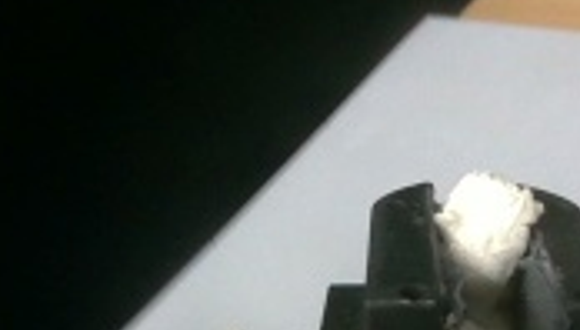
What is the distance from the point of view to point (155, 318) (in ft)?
1.701

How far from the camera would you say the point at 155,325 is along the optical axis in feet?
1.685

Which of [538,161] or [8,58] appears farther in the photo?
[8,58]

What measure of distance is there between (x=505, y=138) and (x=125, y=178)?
593 mm

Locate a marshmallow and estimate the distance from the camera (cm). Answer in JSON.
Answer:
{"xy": [485, 218], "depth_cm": 10.3}

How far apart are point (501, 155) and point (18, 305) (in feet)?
2.233

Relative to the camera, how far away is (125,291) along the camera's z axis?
94.3 centimetres

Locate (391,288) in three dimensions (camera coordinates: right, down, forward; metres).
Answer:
(0.012, 0.014, 0.080)

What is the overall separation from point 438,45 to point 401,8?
0.542m

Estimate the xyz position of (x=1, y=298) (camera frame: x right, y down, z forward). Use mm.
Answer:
(-331, 157, 894)

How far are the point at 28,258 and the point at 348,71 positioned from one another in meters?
0.478

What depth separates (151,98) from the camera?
915 millimetres

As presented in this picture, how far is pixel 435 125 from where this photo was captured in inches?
18.69

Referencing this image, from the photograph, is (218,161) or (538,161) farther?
(218,161)

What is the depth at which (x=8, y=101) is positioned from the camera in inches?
33.83

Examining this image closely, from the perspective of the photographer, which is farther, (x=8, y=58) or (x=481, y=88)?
(x=8, y=58)

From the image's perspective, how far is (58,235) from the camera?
901 mm

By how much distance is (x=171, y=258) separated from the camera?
37.69 inches
